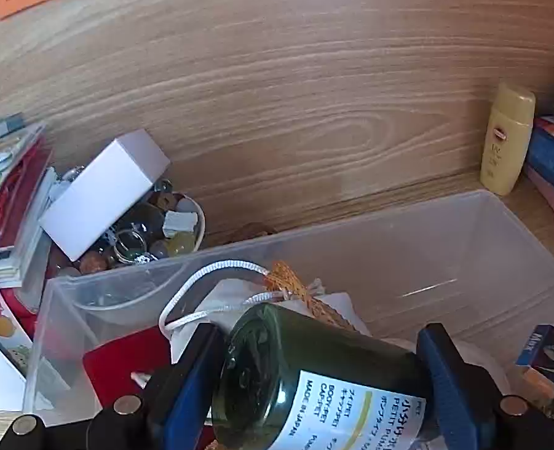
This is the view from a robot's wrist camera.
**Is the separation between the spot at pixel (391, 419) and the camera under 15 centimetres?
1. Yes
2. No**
1.

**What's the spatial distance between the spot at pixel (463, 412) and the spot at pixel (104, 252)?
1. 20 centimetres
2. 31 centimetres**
1.

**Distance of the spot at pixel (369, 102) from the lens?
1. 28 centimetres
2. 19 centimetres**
1.

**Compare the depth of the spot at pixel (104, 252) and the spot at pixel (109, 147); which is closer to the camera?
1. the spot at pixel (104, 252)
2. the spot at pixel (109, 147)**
2.

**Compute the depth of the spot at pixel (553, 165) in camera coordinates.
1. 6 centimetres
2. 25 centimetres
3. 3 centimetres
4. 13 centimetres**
2.

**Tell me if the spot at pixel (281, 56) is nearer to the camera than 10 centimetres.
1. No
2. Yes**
1.

